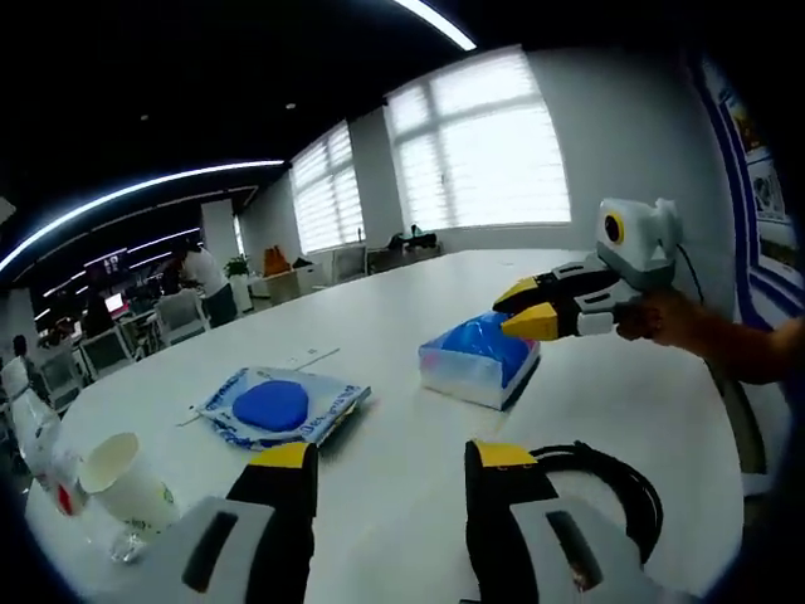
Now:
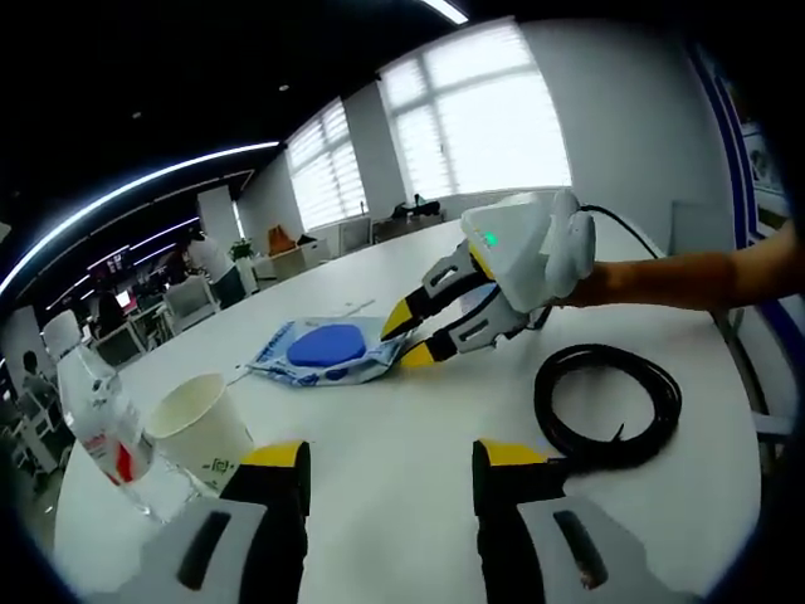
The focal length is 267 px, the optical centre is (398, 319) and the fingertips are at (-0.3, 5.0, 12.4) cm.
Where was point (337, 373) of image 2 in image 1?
[268, 442]
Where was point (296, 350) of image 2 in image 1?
[240, 404]
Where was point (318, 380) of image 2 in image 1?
[252, 445]
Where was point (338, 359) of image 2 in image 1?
[274, 425]
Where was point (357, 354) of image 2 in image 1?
[293, 424]
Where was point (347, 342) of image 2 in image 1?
[288, 406]
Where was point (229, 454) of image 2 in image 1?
[145, 516]
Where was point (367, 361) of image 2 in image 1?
[296, 437]
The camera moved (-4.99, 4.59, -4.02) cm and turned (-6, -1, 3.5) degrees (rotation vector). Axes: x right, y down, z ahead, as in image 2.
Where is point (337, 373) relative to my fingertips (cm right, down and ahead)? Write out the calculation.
In image 1: (268, 442)
Lens distortion: too large to triangulate
Depth by eye ≈ 26.9 cm
Right of the camera ≈ -6.4 cm
Down from the camera ≈ 5.6 cm
From the fingertips = (right, down, depth) - fingertips = (-6.4, 5.6, 26.9) - (-0.3, 5.0, 12.4) = (-6.1, 0.6, 14.5) cm
Would the fingertips close on that exact spot? no
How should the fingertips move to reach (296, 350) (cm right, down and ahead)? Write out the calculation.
In image 1: (240, 404)
Lens distortion: too large to triangulate
Depth by eye ≈ 32.9 cm
Right of the camera ≈ -13.4 cm
Down from the camera ≈ 4.1 cm
From the fingertips = (right, down, depth) - fingertips = (-13.4, 4.1, 32.9) - (-0.3, 5.0, 12.4) = (-13.1, -0.9, 20.5) cm
Would the fingertips close on that exact spot? no
